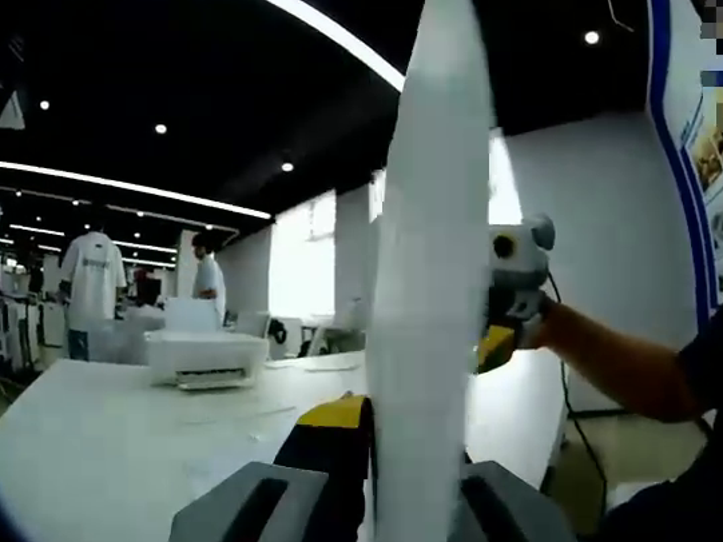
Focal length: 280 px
Estimate the real-world distance between the spot at (177,327) and the white printer at (206,351).
A. 0.1 ft
B. 0.3 ft
C. 0.9 ft
D. 0.5 ft
C
Between the spot at (177,246) and the white printer at (206,351), what's closest to the camera?
A. the white printer at (206,351)
B. the spot at (177,246)
A
Which is further off, the spot at (275,214) or the spot at (513,172)?
A. the spot at (513,172)
B. the spot at (275,214)
B
